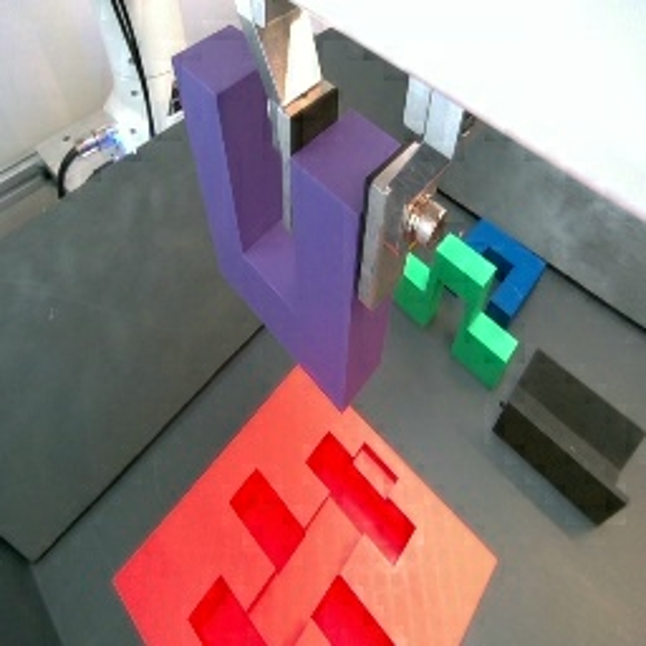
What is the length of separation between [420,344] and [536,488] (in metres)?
0.17

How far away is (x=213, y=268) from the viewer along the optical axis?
1.548 ft

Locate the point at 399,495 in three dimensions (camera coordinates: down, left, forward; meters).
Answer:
(0.116, -0.077, 0.359)

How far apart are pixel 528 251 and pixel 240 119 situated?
0.49 m

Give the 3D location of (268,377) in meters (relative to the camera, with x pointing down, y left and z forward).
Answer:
(0.047, 0.057, 0.481)

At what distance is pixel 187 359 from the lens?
455 mm

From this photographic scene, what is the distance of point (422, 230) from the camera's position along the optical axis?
11.6 cm

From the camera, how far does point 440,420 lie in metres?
0.46

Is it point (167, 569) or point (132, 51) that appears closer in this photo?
point (167, 569)

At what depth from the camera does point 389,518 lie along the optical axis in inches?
15.33

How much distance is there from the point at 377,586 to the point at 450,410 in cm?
19.5

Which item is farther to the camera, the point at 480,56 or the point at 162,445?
the point at 162,445

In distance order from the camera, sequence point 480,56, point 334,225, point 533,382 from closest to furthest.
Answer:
point 480,56 → point 334,225 → point 533,382

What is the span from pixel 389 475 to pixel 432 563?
6.9 cm

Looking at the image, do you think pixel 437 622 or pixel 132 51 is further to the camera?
pixel 132 51

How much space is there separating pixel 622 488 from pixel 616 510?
6.1 centimetres

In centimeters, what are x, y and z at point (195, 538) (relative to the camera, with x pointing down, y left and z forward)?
(13.8, 10.3, 33.9)

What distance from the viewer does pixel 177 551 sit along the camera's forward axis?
33.4 centimetres

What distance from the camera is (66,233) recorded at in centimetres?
38.8

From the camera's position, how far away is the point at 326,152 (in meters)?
0.14

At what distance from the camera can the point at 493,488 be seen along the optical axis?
16.41 inches

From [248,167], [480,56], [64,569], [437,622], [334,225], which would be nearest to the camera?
[480,56]

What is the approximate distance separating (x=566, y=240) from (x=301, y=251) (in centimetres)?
53.5
